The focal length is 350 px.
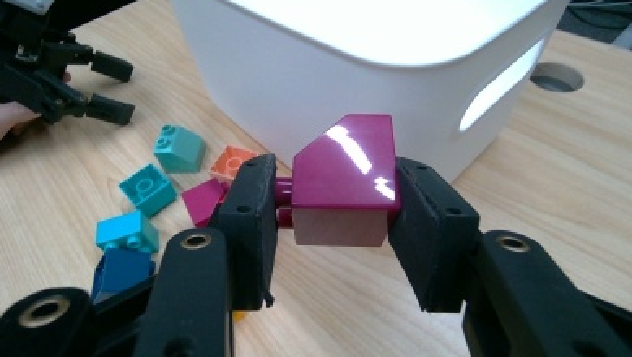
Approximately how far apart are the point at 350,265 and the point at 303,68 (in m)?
0.137

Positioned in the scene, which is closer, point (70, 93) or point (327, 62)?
point (327, 62)

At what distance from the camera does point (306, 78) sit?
181 mm

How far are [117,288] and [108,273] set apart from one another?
0.012 meters

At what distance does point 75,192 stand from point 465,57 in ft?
1.069

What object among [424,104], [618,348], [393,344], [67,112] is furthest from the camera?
[67,112]

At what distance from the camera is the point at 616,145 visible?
0.295 m

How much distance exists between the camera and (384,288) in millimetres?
234

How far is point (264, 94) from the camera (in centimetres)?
23.5

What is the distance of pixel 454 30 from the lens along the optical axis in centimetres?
29.5

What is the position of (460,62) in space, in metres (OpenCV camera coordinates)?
(0.058, -0.046, 0.142)

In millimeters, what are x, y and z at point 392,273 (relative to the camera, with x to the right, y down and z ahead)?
(51, 64, 240)

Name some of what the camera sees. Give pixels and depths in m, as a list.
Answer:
- magenta block (343, 187): 0.097 m

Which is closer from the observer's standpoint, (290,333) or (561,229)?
(290,333)

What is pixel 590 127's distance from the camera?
309 millimetres

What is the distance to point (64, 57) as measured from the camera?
0.349 meters

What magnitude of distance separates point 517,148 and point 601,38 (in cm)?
158.2

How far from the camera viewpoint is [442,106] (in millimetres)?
160
